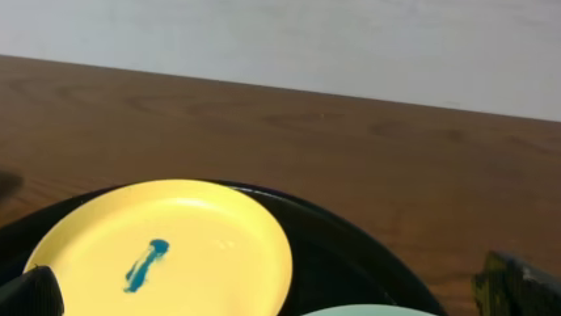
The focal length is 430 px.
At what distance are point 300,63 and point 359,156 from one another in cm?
19.5

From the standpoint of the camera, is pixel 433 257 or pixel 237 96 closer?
pixel 433 257

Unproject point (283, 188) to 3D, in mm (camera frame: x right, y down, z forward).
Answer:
(3, 29, 426)

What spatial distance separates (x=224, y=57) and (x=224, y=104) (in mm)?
88

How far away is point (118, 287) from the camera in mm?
301

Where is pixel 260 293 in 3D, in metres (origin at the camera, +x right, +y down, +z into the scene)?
(-0.015, 0.095, 0.304)

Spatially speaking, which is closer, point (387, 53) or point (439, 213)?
point (439, 213)

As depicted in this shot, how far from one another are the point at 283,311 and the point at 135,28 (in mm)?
495

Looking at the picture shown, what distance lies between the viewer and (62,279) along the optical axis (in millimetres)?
301

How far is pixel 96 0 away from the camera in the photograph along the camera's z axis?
2.002ft

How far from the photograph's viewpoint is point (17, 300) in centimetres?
7.9

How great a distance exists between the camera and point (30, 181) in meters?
0.41

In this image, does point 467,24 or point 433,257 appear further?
point 467,24

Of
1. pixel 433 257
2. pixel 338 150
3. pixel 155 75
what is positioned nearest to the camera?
pixel 433 257

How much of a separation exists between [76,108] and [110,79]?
0.340 feet

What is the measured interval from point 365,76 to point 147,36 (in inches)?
12.97

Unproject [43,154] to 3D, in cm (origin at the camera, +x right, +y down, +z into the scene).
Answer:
(-25.7, -0.4, 44.7)

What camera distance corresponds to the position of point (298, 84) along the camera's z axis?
0.63 meters

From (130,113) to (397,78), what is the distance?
1.214ft

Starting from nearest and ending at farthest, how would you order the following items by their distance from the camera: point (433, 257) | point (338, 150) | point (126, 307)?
point (126, 307)
point (433, 257)
point (338, 150)

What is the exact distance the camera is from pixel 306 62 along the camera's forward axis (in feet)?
2.01

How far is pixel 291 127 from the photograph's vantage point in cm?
53.7

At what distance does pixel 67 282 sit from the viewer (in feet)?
0.98
